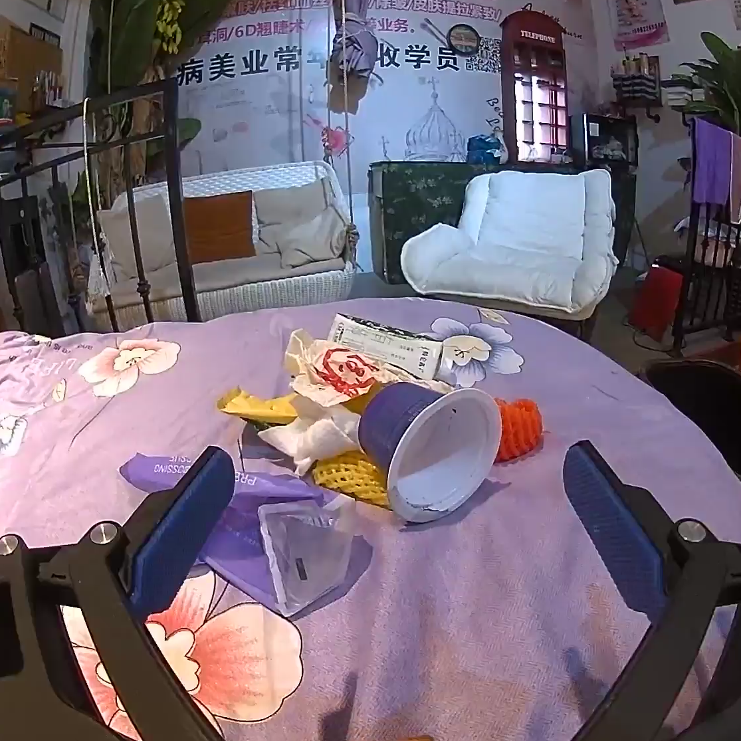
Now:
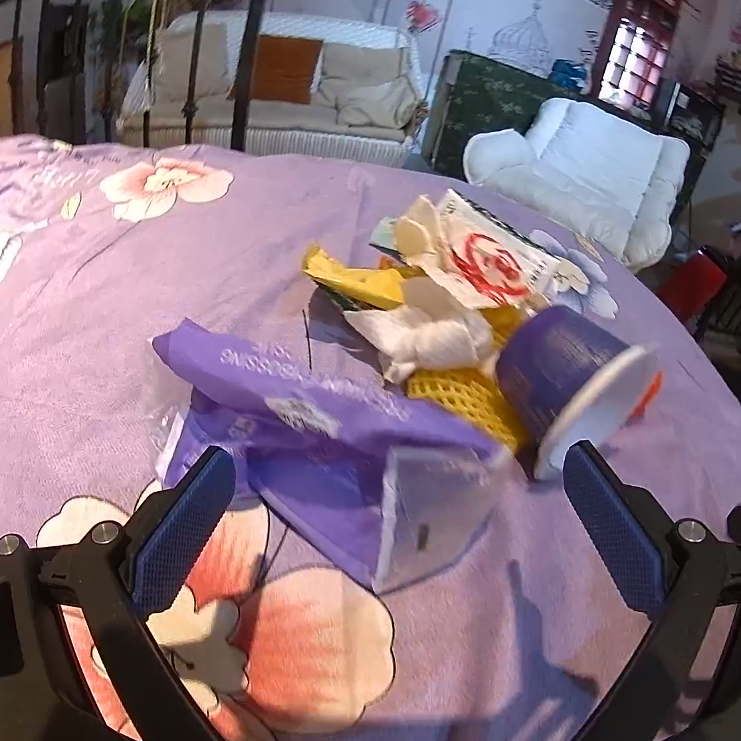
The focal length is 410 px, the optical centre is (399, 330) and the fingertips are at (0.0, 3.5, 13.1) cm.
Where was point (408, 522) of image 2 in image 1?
[287, 558]
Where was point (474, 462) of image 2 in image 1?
[320, 510]
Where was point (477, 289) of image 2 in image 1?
[338, 390]
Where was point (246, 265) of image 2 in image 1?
[196, 415]
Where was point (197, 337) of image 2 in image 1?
[143, 461]
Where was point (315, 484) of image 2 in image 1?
[235, 547]
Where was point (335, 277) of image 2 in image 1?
[249, 409]
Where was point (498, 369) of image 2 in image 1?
[363, 447]
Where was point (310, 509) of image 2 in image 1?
[235, 565]
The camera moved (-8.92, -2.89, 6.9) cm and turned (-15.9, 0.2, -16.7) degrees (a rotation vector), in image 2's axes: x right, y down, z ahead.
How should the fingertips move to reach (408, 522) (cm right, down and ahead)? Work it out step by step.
Same point in image 1: (287, 558)
Lens distortion: too large to triangulate
Depth ≈ 14.2 cm
Right of the camera ≈ 0.3 cm
Down from the camera ≈ 7.2 cm
Offset = (right, down, depth) - fingertips = (0.3, 7.2, 14.2) - (0.0, 3.5, 13.1) = (0.3, 3.7, 1.1) cm
Would closing now pinch that exact spot? no
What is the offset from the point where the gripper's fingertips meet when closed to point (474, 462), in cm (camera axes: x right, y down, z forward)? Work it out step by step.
Same point in image 1: (320, 510)
Lens distortion: too large to triangulate
Depth ≈ 14.4 cm
Right of the camera ≈ 2.7 cm
Down from the camera ≈ 4.9 cm
Offset = (right, down, depth) - fingertips = (2.7, 4.9, 14.4) - (0.0, 3.5, 13.1) = (2.7, 1.4, 1.3) cm
Would closing now pinch that exact spot? maybe
